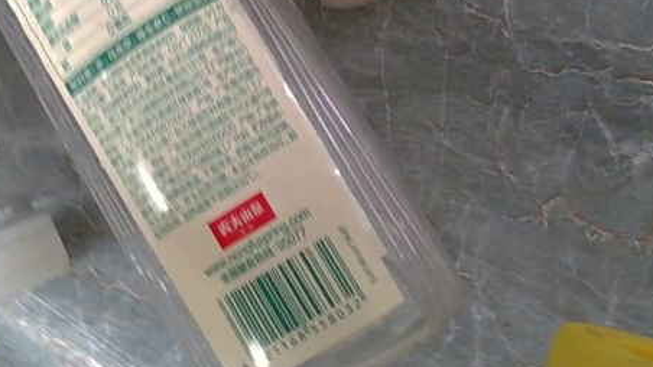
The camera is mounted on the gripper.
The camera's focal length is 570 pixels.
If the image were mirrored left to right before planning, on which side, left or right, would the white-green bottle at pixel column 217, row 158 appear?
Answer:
right
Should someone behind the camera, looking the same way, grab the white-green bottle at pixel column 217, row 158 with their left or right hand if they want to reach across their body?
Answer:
right
